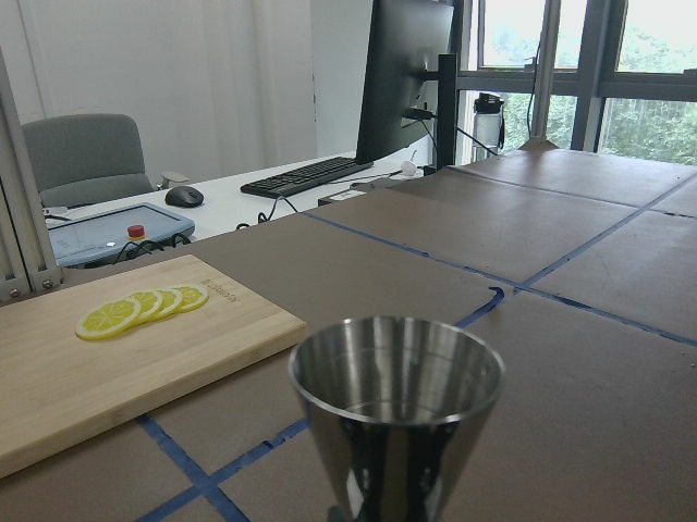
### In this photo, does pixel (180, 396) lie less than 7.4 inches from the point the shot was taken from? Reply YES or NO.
NO

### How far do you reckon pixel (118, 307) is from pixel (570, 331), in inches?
17.0 inches

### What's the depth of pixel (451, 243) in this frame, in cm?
69.9 centimeters

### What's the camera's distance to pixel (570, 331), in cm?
48.3 centimeters

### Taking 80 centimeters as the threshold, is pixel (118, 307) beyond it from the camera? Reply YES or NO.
NO

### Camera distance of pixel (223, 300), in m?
0.512 meters

